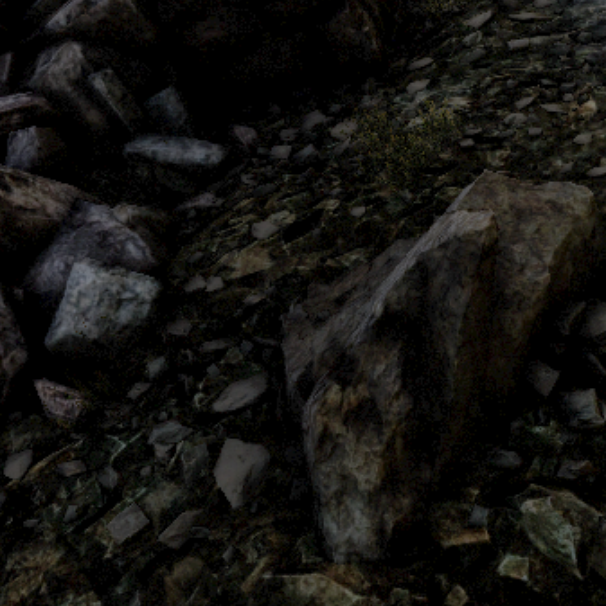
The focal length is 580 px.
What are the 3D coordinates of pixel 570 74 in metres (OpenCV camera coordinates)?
(1.46, -1.24, 2.94)

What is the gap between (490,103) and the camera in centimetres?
300

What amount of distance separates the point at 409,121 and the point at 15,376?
2299 mm

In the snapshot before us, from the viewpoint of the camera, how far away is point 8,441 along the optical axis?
239cm

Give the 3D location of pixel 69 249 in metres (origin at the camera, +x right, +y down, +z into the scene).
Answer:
(-1.07, -0.26, 2.88)

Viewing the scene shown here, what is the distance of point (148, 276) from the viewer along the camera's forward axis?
261cm

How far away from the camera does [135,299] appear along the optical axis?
2.56m

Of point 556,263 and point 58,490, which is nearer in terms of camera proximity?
point 556,263

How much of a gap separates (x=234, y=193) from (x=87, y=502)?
1.81 meters

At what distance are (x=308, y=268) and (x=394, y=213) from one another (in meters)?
0.48

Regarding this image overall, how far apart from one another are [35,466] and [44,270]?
3.23 feet

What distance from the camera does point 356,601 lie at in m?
1.47

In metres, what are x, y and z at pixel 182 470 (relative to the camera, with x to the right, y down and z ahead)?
(-0.38, 0.55, 1.96)

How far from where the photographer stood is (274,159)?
3.36 metres

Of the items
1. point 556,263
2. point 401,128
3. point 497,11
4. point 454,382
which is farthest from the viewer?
point 497,11

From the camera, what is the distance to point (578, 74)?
295cm

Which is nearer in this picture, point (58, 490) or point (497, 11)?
point (58, 490)

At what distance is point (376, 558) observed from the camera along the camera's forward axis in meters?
1.52

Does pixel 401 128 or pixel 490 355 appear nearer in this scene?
pixel 490 355

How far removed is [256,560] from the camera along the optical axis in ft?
5.42

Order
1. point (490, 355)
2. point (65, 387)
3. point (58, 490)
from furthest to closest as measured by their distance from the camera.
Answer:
point (65, 387) → point (58, 490) → point (490, 355)

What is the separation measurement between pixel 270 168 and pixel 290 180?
219 millimetres

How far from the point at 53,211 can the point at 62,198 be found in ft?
0.31
